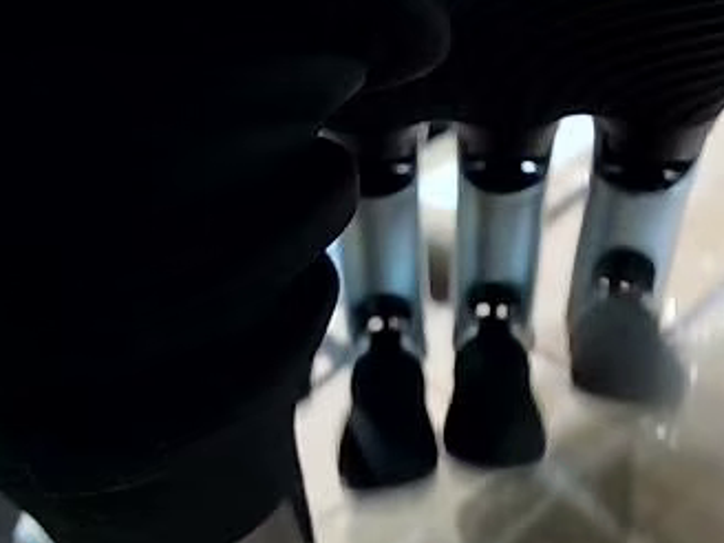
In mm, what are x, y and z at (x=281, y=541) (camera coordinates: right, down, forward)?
(-10, 33, 77)

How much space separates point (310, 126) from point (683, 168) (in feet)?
0.261

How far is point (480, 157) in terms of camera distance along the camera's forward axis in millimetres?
125

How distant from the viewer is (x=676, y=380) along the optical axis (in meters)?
0.134

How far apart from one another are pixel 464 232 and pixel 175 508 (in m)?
0.089

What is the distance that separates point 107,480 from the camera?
0.191 ft

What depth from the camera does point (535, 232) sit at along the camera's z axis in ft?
0.435

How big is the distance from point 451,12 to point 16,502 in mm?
64

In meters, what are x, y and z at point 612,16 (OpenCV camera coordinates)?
(0.028, -0.028, 0.079)

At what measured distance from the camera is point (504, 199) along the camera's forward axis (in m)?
0.128

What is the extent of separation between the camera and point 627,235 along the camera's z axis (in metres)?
0.120

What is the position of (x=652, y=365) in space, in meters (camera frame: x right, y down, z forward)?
(0.052, 0.017, 0.116)

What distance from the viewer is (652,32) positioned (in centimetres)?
8.0

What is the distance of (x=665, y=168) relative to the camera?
11.2 cm

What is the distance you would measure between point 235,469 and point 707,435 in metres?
0.097

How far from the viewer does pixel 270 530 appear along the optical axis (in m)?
0.075
